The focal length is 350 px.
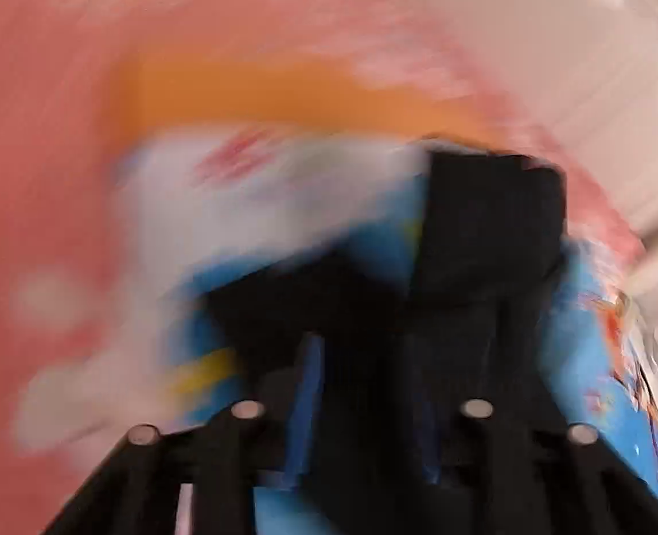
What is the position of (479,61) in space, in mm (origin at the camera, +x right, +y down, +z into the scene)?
(350, -495, 691)

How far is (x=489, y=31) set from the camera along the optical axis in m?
0.770

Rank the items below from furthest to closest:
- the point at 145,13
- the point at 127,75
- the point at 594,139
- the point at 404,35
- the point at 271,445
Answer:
1. the point at 594,139
2. the point at 404,35
3. the point at 145,13
4. the point at 127,75
5. the point at 271,445

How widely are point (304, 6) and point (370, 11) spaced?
0.187 meters

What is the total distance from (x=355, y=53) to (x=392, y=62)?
0.067 m

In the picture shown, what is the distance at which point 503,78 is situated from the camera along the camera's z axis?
28.19 inches

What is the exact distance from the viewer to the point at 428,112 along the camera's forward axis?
39.8 centimetres

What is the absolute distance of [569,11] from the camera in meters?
0.571

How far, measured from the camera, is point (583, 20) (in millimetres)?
553

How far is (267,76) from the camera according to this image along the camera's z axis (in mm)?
296

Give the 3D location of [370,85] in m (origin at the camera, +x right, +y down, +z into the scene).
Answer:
(0.043, -0.209, 0.368)

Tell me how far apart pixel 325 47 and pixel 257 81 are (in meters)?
0.149

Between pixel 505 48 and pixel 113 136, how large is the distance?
3.224 feet

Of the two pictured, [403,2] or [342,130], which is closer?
[342,130]

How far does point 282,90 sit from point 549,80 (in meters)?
0.797

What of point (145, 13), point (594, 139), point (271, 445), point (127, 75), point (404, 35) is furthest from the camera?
point (594, 139)

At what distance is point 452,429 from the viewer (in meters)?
0.069

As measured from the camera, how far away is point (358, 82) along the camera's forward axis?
35.9 centimetres

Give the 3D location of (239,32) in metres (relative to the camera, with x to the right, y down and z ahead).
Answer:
(-0.105, -0.253, 0.317)

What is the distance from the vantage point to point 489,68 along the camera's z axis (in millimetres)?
699

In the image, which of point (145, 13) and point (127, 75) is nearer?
point (127, 75)

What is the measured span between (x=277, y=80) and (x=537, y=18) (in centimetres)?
84.2

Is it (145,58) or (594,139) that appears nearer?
(145,58)
